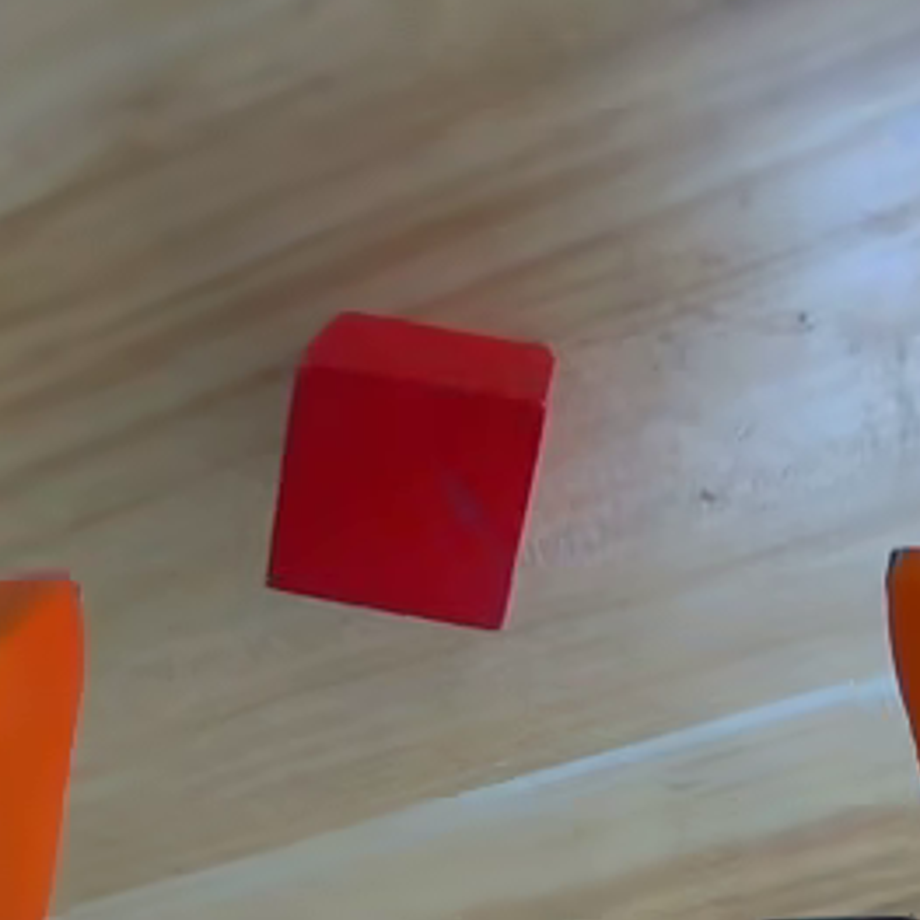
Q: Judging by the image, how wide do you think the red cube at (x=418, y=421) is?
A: My estimate is 3.8 centimeters.
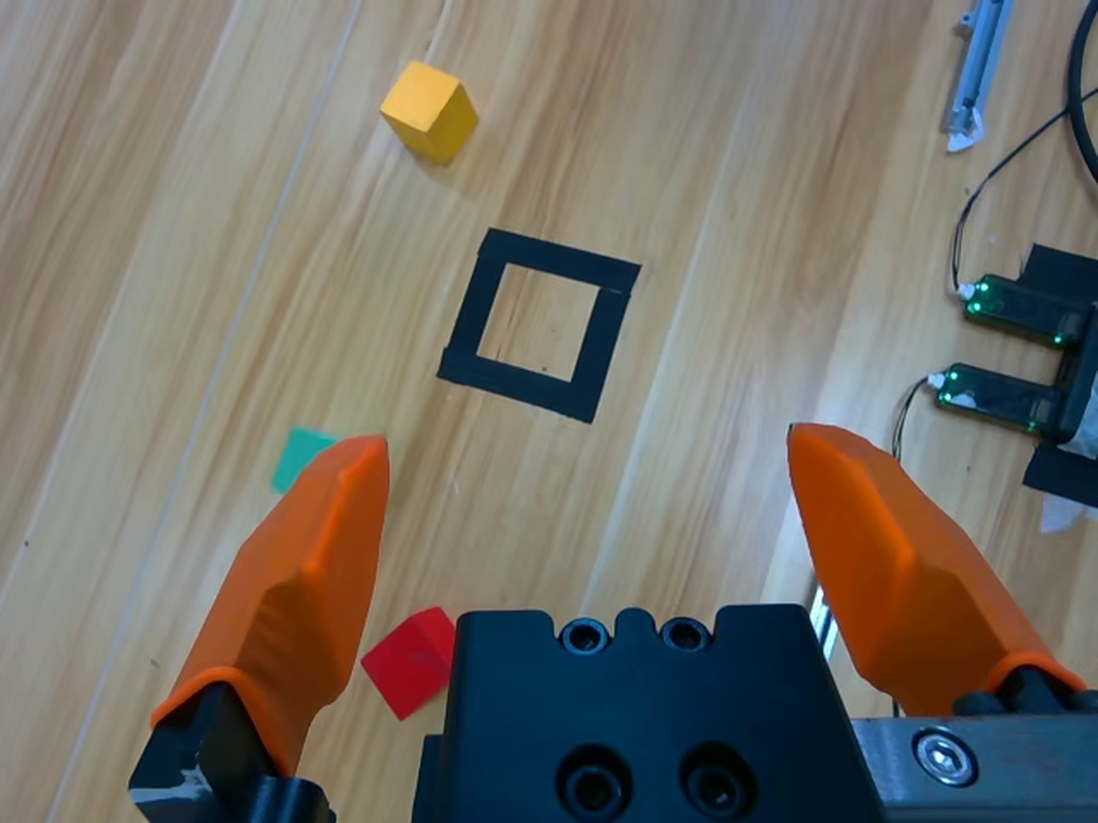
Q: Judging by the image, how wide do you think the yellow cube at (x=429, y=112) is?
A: My estimate is 5.4 centimeters.
